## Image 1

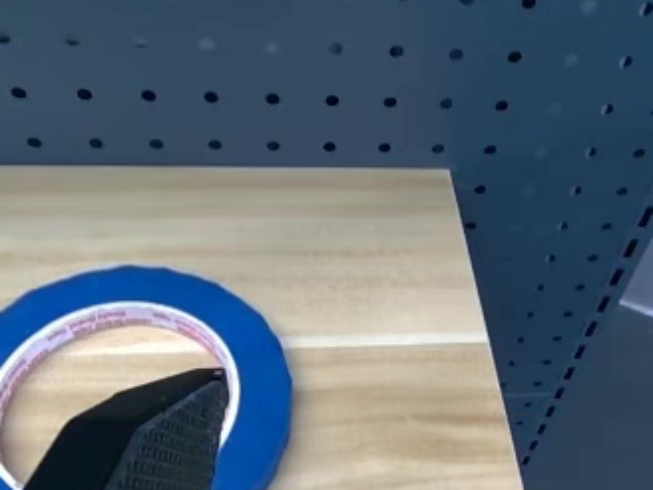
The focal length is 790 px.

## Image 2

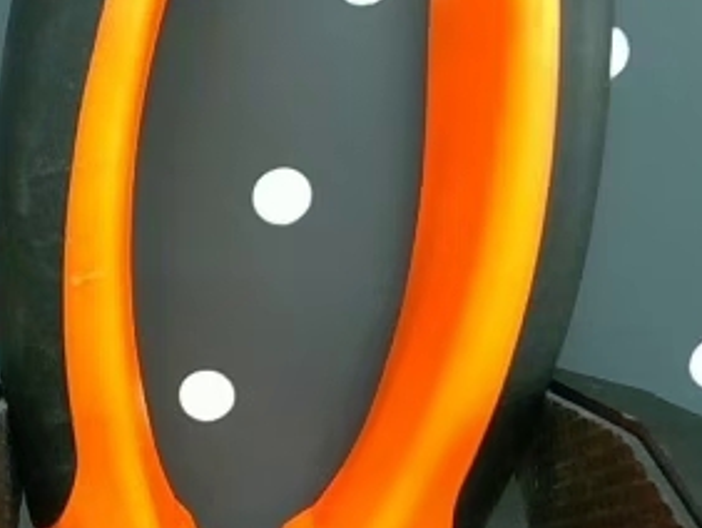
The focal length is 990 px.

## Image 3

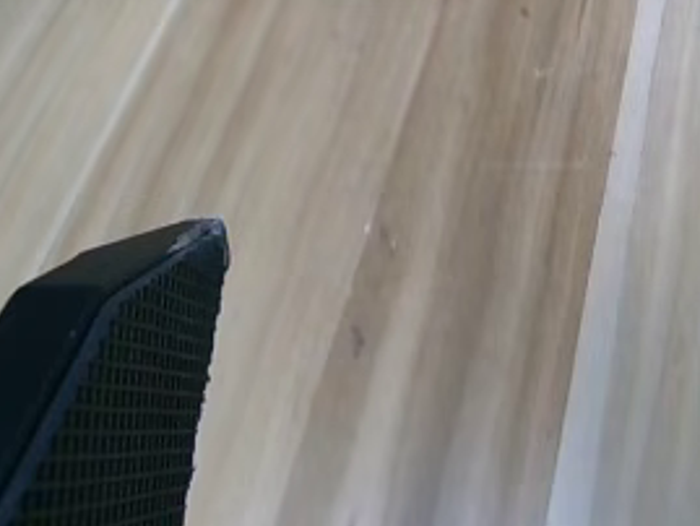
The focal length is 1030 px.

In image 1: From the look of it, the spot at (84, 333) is 28.7 cm from the camera.
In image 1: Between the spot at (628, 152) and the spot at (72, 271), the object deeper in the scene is the spot at (628, 152).
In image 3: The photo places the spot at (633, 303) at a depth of 24.0 cm.
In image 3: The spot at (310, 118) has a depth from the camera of 27.9 cm.
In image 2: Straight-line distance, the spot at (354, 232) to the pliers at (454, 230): 1.7 cm.
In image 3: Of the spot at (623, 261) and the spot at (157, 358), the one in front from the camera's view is the spot at (157, 358).
